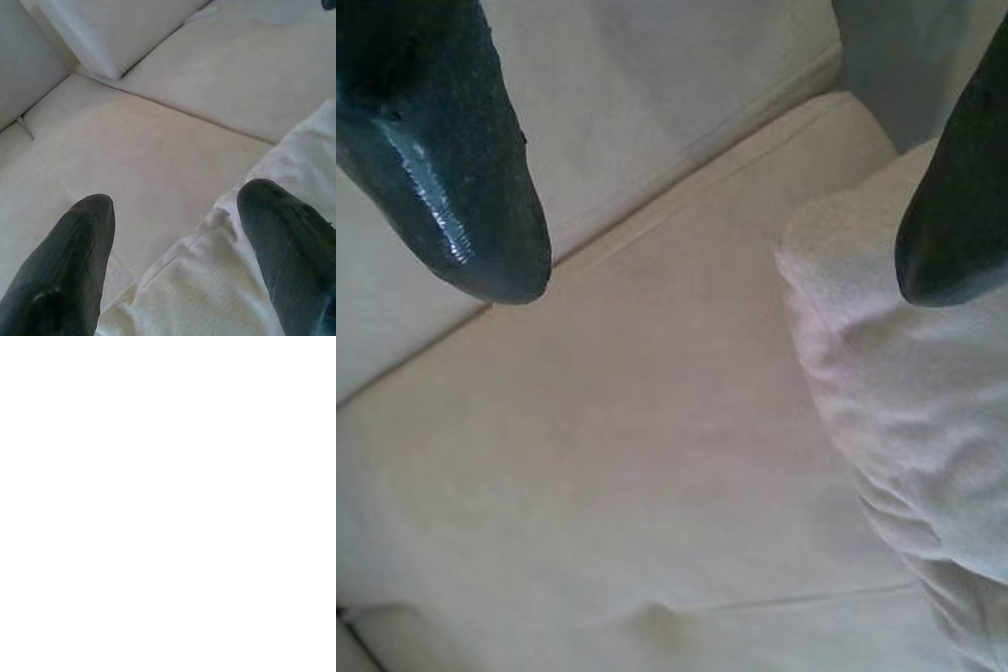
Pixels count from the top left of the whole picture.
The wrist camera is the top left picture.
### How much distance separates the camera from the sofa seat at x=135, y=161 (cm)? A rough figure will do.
53 cm, roughly.

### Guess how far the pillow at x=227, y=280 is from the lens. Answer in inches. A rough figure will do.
The depth is 8 in.

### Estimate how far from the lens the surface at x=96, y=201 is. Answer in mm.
I'd say 91 mm.

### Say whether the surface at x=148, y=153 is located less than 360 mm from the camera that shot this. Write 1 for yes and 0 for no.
0

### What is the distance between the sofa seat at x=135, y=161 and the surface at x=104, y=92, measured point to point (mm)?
It's about 396 mm.

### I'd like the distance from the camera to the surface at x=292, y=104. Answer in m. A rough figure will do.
Looks like 0.48 m.

